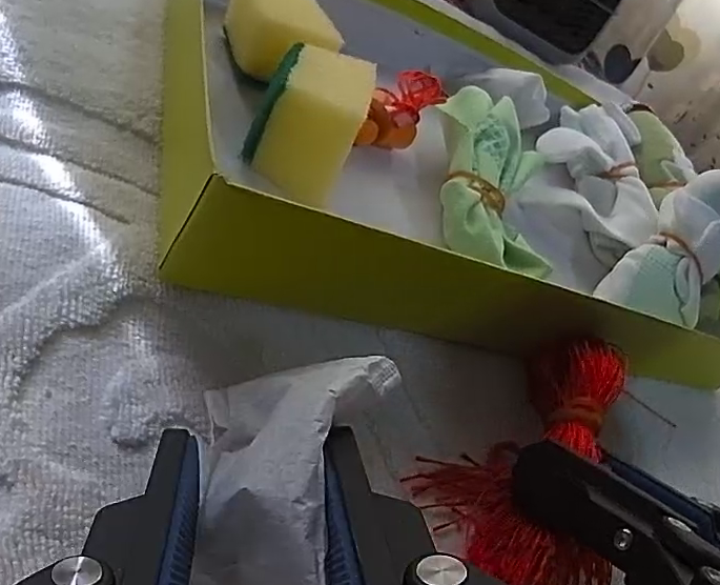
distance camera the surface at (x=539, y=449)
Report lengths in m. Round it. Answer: 0.16 m.
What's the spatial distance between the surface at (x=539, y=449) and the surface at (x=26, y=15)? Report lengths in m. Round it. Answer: 0.20 m.
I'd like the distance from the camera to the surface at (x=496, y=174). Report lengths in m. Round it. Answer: 0.22 m.
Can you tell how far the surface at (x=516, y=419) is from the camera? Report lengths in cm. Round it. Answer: 19 cm.
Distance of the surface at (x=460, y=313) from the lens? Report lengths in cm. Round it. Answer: 17 cm.
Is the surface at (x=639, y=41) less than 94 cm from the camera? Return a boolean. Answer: True
